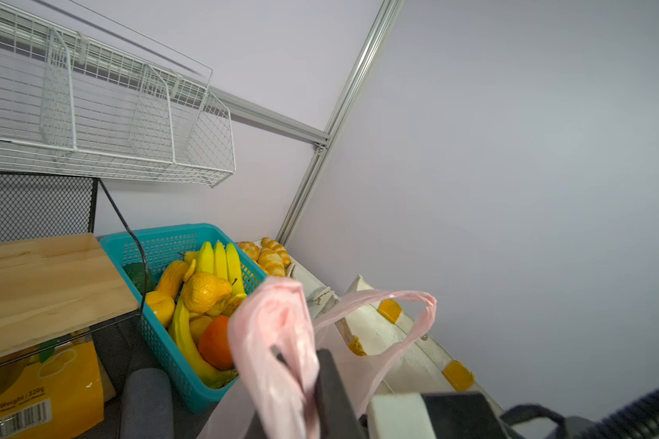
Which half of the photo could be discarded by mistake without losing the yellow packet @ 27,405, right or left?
right

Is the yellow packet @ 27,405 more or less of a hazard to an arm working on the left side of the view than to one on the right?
more

